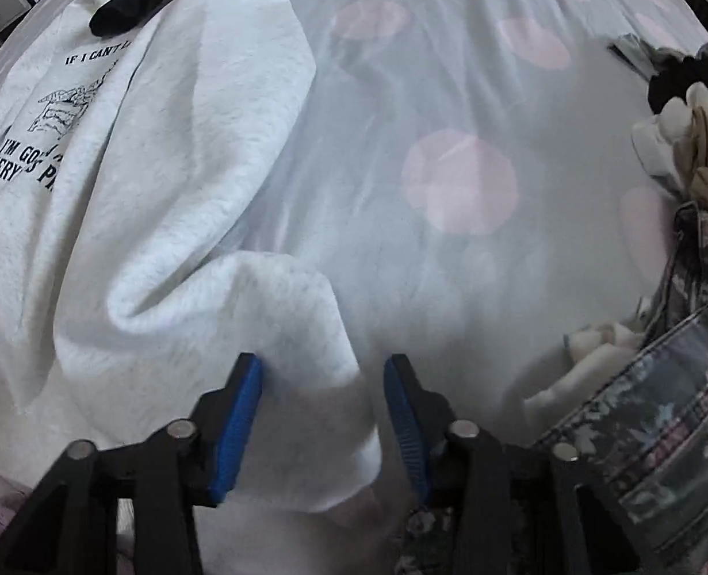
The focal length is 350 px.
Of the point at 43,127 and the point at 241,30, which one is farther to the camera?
the point at 43,127

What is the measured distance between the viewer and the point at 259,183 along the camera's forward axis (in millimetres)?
167

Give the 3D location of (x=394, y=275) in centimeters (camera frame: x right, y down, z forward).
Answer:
(2.1, -0.6, 18.0)

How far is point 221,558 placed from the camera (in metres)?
0.147

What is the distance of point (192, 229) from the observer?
144 millimetres

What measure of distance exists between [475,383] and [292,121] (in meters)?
0.176

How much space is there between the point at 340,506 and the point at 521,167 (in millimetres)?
216

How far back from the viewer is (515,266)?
0.580 ft

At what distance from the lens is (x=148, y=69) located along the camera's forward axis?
178mm

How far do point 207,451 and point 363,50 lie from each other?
10.69 inches

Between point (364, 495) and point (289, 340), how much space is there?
0.099 meters

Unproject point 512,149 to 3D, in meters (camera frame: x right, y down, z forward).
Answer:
(0.102, -0.085, 0.195)

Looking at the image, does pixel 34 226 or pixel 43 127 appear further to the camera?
pixel 43 127

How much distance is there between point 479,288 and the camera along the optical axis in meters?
0.175

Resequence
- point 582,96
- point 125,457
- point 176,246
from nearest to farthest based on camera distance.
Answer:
point 125,457
point 176,246
point 582,96

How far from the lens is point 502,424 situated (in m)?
0.157

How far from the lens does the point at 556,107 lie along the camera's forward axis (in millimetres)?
202
